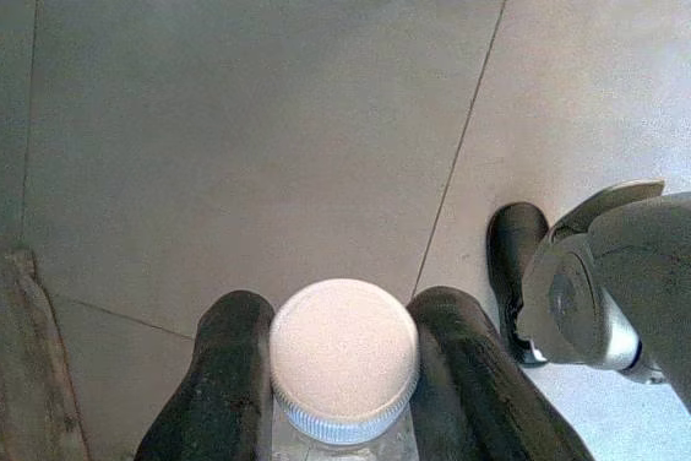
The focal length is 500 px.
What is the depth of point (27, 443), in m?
0.797
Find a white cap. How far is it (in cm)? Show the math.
Location: (343, 340)
Edge pixels: (344, 280), (344, 444)
Size in pixels = 444 - 280 = 164 px
Real size ≈ 3.0 cm
Distance from the camera = focal length × real size / size in pixels = 500 × 3.0 / 164 = 9.1 cm
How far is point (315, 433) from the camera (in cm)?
8.8
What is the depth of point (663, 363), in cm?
20.1
